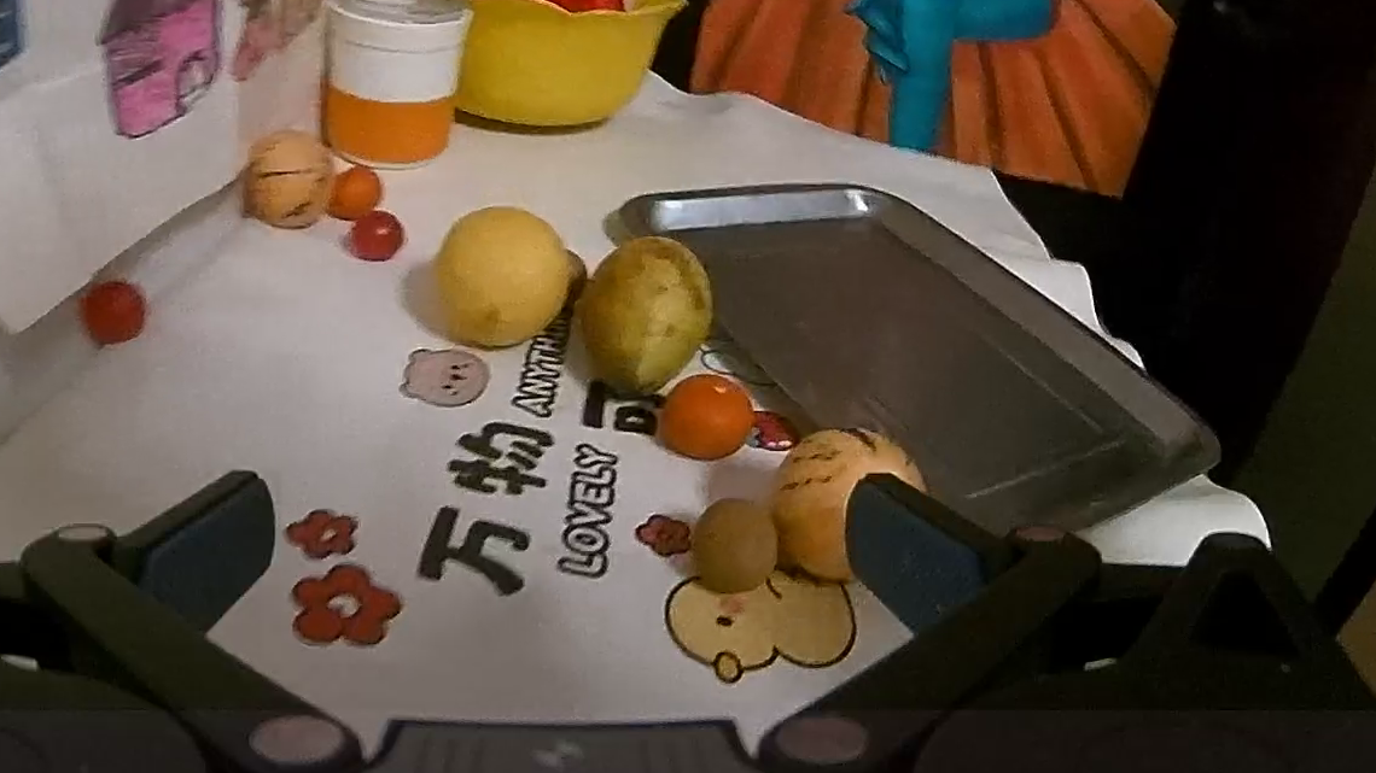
(1) Before I pick it up, is the tangerine at [706, 417] wider than 20 mm?
Solution: Yes.
(2) Would you say the bowl at [553, 62] or the tray at [915, 345] is farther from the camera?
Solution: The bowl.
(3) What's nearer the camera in this picture, the tangerine at [706, 417] or the jar at [392, 74]?
Solution: The tangerine.
